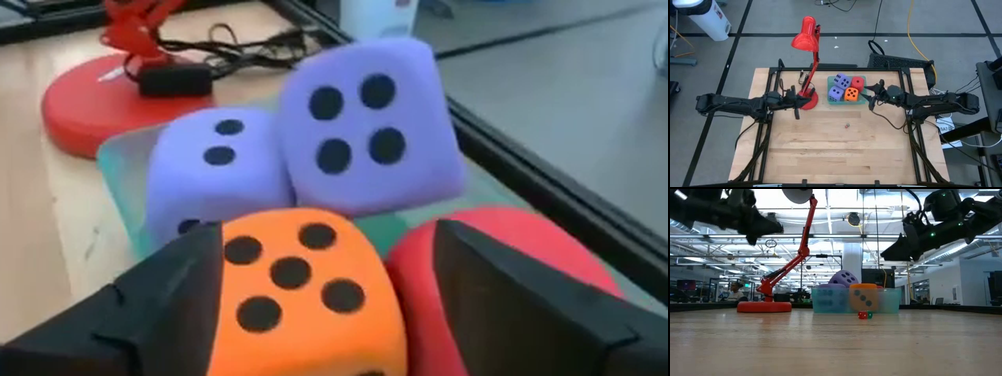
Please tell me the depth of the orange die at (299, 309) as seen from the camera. 18.0 cm
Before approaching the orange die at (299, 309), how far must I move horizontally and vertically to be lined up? Left: 0.3 cm and down: 5.9 cm
